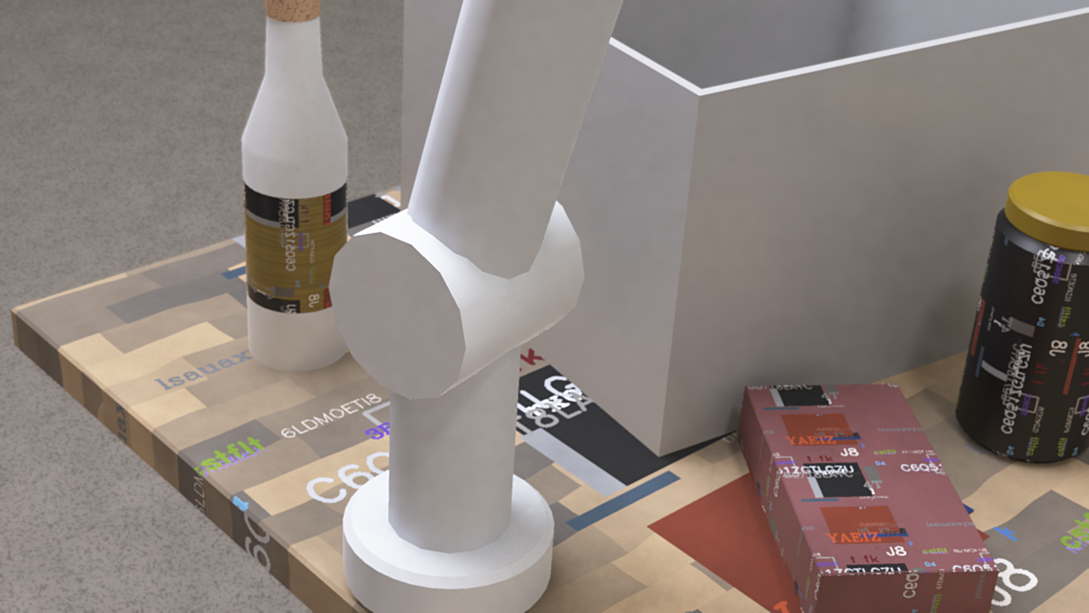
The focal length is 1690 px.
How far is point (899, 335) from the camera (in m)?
1.029
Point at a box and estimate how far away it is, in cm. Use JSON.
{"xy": [861, 502], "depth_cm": 86.3}
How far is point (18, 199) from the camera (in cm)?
274.4
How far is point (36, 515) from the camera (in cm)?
203.4
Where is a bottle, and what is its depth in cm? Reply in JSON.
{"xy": [293, 197], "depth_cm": 95.1}
